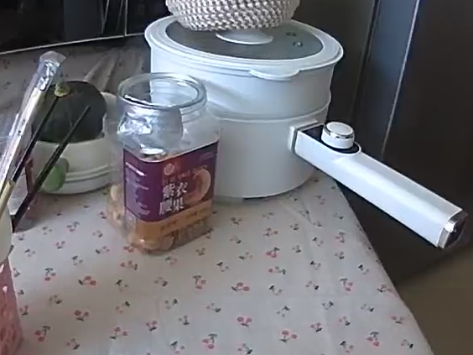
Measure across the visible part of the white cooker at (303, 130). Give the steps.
Real size: about 20.2 cm
Endpoints: (290, 190), (325, 33)
Size in pixels = sqrt((325 - 290)^2 + (190 - 33)^2) = 161 px
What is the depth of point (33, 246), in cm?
51.4
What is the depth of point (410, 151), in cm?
74.8
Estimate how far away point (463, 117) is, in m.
0.788
